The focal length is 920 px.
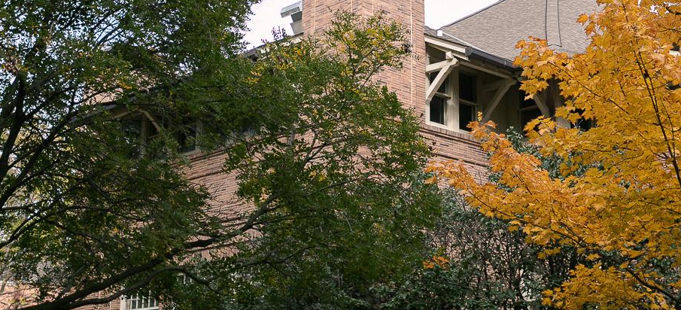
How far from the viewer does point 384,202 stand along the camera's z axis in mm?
10864

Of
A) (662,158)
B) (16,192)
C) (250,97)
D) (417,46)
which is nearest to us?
(662,158)

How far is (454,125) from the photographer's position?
65.5ft

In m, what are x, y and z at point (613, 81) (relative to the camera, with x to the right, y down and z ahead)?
(2.16, -0.58, 7.27)

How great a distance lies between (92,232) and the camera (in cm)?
1174

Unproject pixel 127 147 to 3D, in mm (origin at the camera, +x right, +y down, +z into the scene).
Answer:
(-2600, -95, 11208)

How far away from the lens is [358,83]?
11.6 metres

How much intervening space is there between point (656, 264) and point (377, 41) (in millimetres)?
4974

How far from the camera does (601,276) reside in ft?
27.1

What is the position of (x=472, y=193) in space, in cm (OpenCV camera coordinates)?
(126, 37, 876)

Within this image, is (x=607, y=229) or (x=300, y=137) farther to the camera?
(x=300, y=137)

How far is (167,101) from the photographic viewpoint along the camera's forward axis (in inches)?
418

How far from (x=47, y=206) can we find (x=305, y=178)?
11.8 feet

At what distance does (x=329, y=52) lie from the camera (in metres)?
14.6

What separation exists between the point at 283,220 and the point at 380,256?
1308mm

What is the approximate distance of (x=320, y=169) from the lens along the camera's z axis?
36.2ft

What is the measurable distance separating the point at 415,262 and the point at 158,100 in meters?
3.80

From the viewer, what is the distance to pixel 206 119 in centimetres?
1101

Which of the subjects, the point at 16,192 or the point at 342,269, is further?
the point at 16,192

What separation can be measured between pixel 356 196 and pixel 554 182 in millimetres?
3147

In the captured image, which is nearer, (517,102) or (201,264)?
(201,264)

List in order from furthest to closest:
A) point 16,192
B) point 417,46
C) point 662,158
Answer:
point 417,46, point 16,192, point 662,158

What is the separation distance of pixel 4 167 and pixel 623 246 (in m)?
7.14
